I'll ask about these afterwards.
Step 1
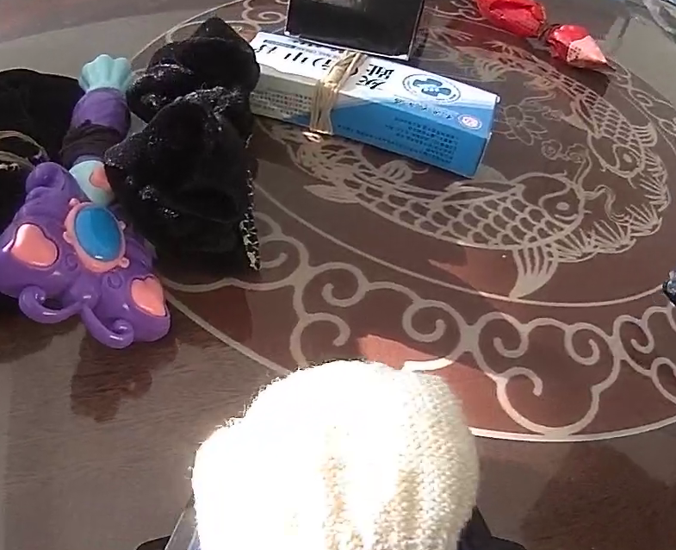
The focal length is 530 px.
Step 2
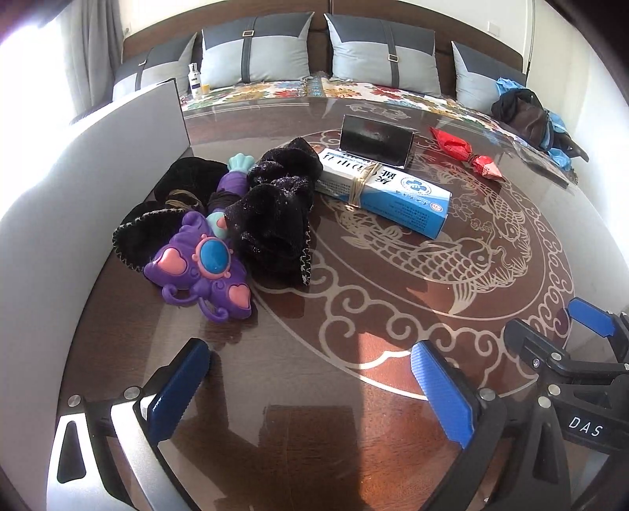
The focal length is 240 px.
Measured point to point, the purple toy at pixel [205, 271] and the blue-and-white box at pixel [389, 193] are 4.9in apart.
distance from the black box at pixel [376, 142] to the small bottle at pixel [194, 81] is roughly 38.8in
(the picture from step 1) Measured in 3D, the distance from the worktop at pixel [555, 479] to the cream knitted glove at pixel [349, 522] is 3.3in.
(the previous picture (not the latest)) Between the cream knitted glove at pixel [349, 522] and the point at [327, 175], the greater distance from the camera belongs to the point at [327, 175].
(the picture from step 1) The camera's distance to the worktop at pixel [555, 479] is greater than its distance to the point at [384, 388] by 1.4in.
